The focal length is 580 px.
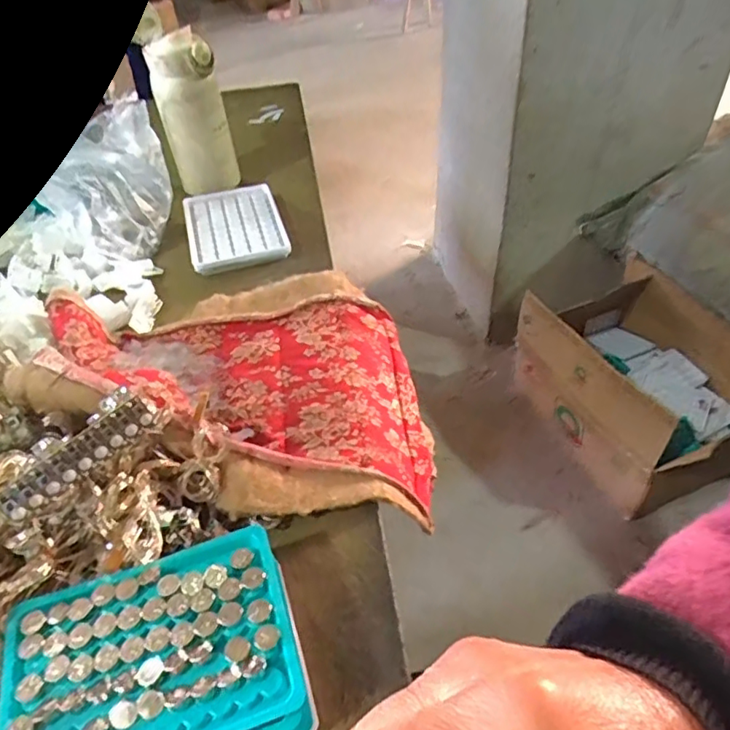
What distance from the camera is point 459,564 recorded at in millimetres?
1014

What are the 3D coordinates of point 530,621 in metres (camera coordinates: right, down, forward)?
(0.277, 0.428, 0.968)

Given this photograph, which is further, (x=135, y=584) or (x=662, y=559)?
(x=135, y=584)

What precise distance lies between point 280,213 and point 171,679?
0.473m

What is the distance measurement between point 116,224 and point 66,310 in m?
0.148

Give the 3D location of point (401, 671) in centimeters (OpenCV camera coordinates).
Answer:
(1.9, 16.1, 30.4)

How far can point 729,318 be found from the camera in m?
1.059

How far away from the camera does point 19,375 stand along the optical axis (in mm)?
371

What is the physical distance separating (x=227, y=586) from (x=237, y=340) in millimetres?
233

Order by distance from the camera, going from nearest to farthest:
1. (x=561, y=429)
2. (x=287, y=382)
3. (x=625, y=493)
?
(x=287, y=382) < (x=625, y=493) < (x=561, y=429)

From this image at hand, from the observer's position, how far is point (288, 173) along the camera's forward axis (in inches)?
27.73

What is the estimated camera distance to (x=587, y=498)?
3.707 ft

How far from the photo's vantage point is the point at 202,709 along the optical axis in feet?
0.839

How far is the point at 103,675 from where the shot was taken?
26.5cm

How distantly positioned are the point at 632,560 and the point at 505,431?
34.5 centimetres

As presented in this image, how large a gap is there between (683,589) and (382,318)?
1.116 feet

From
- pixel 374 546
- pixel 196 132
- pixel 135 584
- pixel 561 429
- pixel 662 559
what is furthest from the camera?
pixel 561 429

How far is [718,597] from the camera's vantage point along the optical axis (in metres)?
0.216

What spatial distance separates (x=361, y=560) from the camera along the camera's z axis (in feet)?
1.135

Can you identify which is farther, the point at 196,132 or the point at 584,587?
the point at 584,587

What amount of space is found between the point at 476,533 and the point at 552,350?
385 mm

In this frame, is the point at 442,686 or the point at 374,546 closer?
the point at 442,686

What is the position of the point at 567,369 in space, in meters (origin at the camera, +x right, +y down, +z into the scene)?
(0.395, 0.008, 1.131)
